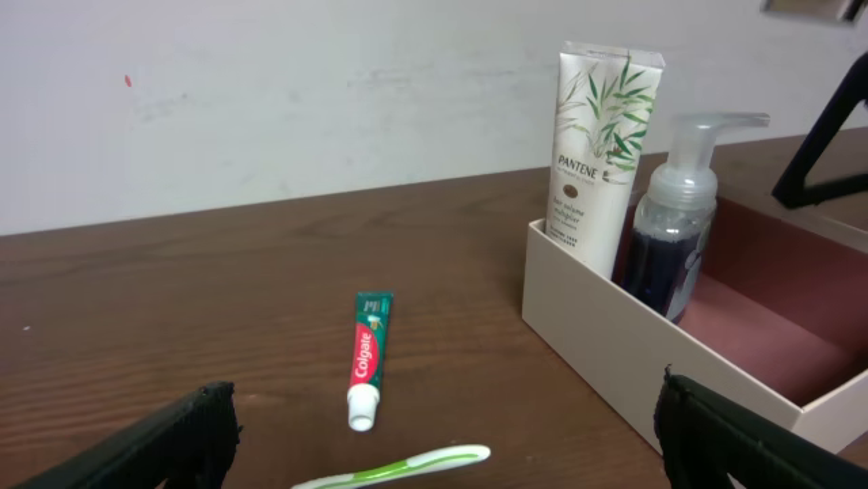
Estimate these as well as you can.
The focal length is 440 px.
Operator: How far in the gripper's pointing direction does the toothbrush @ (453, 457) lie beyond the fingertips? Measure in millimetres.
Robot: Still 108 millimetres.
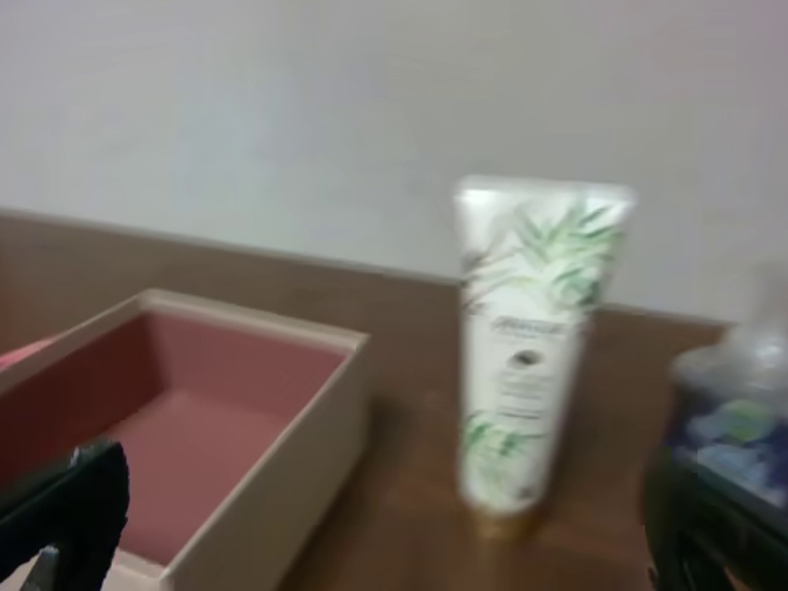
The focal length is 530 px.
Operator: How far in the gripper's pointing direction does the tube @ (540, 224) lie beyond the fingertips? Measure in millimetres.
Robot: Still 165 millimetres.
